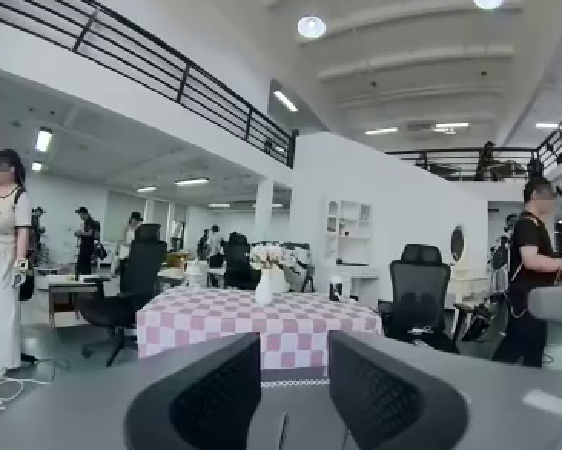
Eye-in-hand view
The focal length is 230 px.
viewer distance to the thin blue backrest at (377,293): not in this picture
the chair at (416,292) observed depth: 1.73 metres
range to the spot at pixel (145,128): 2.59 metres
